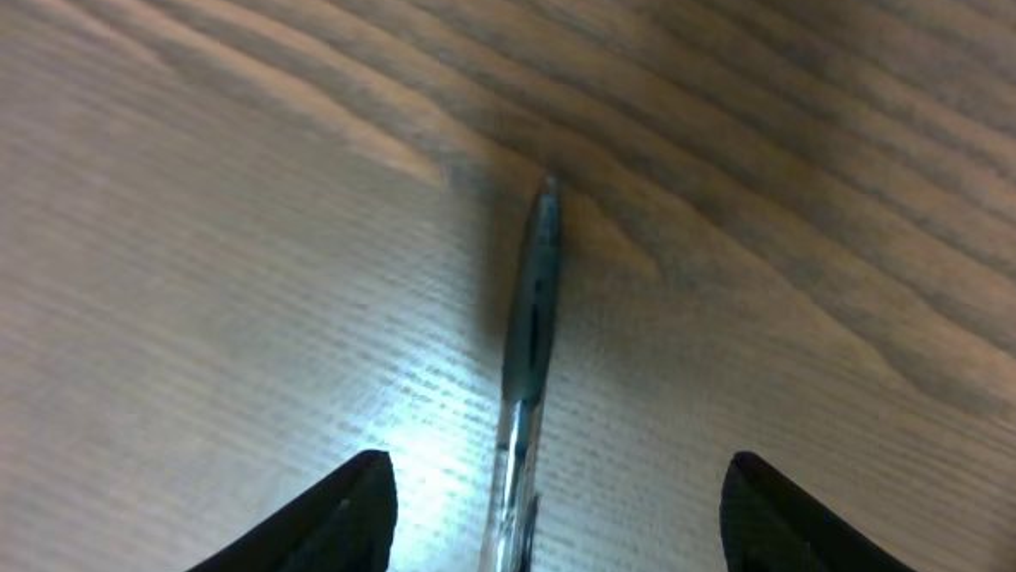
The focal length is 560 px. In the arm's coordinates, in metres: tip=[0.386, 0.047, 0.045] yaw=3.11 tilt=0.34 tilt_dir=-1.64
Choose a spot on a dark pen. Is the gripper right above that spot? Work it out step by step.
Dark pen: pixel (512, 507)
Spot straight below the gripper: (547, 386)
Error right in the image ≈ -0.010 m
Error up in the image ≈ -0.035 m
Image right, in the arm's axes = (cos(yaw), sin(yaw)) = (cos(3.11), sin(3.11)) = (-1.000, 0.032)
Image up, in the arm's axes = (-sin(yaw), cos(yaw)) = (-0.032, -1.000)
Move = error right · image right + error up · image up = -0.010 · (-1.000, 0.032) + (-0.035) · (-0.032, -1.000) = (0.011, 0.035) m
Goal = tip + move = (0.386, 0.047) + (0.011, 0.035) = (0.397, 0.082) m
Length of the move = √(0.011² + 0.035²) = 0.037 m
Lined up (within 0.02 m)? 0.037 ≥ 0.02, so no
